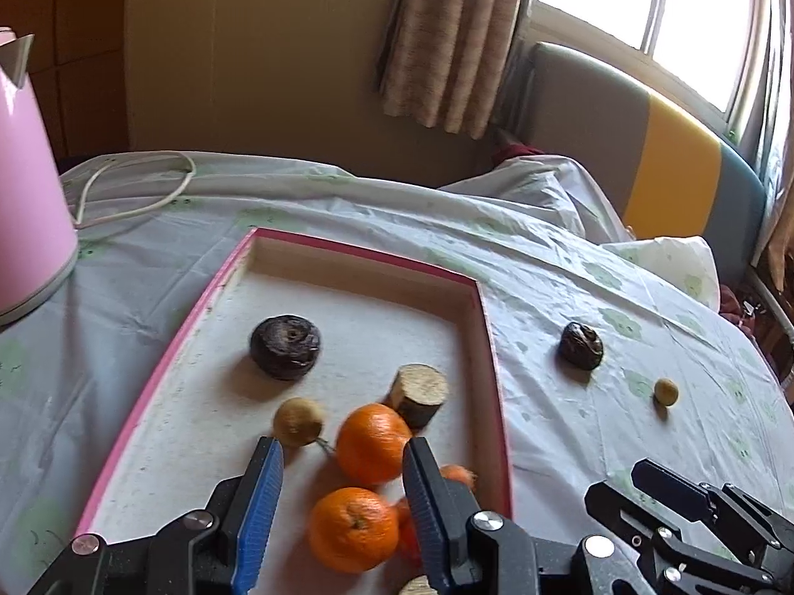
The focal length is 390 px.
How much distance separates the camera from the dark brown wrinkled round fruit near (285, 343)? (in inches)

approx. 8.8 in

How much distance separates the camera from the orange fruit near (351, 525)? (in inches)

approx. 5.7 in

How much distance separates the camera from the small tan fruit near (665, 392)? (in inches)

approx. 10.5 in

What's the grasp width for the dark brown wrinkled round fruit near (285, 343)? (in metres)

approx. 0.041 m

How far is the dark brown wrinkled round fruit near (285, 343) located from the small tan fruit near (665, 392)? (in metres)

approx. 0.344 m

